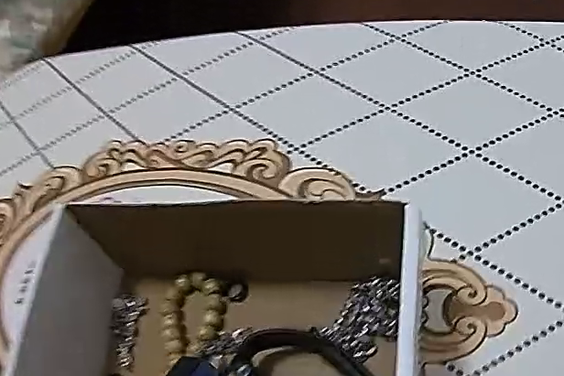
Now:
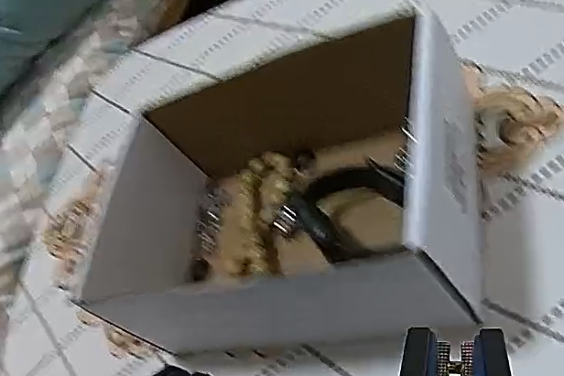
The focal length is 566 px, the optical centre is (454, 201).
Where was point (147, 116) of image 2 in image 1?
[73, 209]
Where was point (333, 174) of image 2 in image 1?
[273, 331]
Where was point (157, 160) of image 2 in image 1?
[78, 262]
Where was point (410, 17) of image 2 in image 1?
[397, 210]
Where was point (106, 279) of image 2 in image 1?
out of view
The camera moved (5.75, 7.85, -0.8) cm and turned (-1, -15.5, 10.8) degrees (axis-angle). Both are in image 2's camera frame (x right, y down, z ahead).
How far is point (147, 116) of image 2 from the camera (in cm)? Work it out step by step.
In image 1: (73, 209)
Lens distortion: too large to triangulate
Depth by eye ~ 28.4 cm
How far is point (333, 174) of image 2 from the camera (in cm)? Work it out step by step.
In image 1: (273, 331)
Lens distortion: too large to triangulate
Depth by eye ~ 26.7 cm
